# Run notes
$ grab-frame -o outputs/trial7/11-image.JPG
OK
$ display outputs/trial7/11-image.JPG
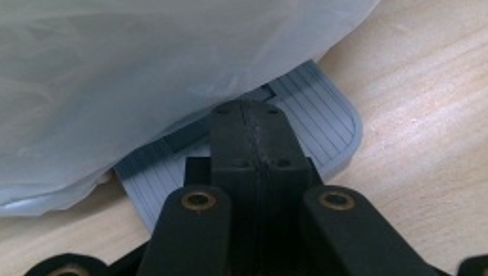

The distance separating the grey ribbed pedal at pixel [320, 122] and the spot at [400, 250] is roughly 7 centimeters.
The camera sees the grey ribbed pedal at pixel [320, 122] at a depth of 12 centimeters.
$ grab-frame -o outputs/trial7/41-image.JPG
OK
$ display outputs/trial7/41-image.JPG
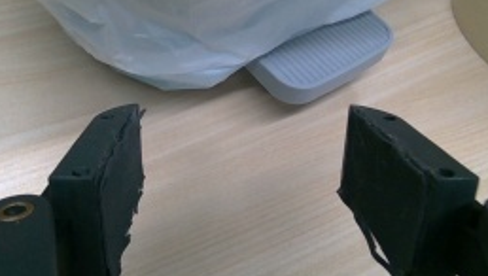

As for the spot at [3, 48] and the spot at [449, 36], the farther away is the spot at [449, 36].
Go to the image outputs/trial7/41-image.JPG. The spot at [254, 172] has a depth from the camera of 17 centimeters.
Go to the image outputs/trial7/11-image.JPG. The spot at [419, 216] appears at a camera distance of 11 centimeters.
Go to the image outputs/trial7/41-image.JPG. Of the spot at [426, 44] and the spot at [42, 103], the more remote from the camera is the spot at [426, 44].
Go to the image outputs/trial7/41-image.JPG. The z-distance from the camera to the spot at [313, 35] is 18 centimeters.
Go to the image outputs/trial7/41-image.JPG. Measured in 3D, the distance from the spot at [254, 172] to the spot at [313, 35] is 7 centimeters.
